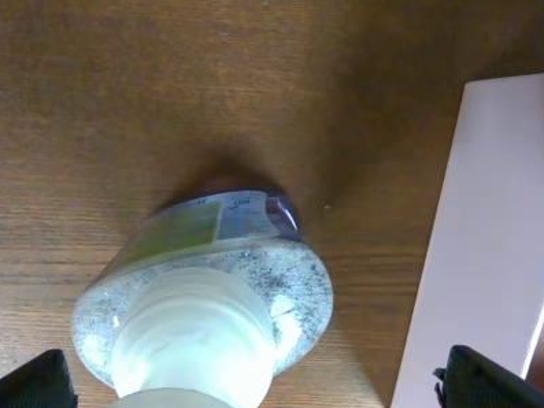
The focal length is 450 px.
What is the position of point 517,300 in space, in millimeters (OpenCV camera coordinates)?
(87, 34, 157)

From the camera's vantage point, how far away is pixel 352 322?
0.805ft

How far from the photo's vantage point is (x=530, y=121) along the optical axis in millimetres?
166

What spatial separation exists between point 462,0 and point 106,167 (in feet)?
0.624

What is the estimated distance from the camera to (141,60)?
0.212 meters

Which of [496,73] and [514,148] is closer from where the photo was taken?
[514,148]

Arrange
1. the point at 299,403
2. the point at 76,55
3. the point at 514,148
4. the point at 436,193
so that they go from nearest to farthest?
the point at 514,148
the point at 76,55
the point at 436,193
the point at 299,403

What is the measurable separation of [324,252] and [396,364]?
0.081m

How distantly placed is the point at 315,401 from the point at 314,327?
5.41 inches

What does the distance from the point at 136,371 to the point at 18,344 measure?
0.182m

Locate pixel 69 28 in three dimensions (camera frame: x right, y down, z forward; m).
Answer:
(-0.095, -0.083, 0.207)

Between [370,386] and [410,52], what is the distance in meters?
0.183

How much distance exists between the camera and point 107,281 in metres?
0.132

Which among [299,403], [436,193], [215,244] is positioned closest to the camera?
[215,244]

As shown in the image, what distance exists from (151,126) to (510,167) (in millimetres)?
160

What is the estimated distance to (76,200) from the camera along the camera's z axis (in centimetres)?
22.4

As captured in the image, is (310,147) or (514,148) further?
(310,147)

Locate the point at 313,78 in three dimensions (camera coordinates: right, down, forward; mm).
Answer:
(20, -61, 218)

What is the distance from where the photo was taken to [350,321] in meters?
0.245

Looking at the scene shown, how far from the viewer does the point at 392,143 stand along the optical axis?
22.6cm

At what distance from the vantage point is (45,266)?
23.0 centimetres

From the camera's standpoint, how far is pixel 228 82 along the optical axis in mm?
216

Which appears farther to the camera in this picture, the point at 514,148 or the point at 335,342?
the point at 335,342
